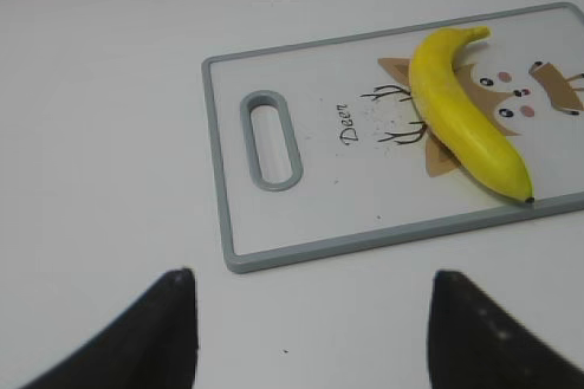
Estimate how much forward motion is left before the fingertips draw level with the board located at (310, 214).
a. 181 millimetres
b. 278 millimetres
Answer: b.
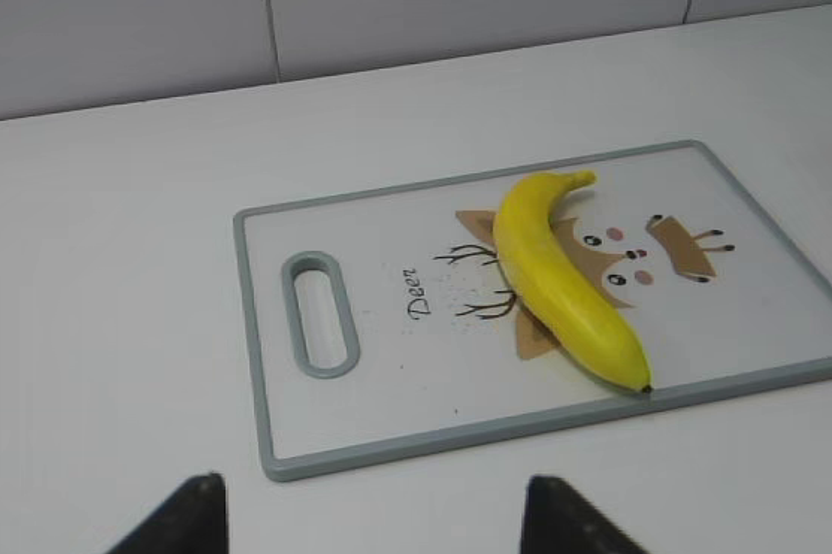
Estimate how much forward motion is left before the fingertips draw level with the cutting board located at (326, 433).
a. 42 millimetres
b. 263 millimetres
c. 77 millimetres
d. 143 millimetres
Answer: b.
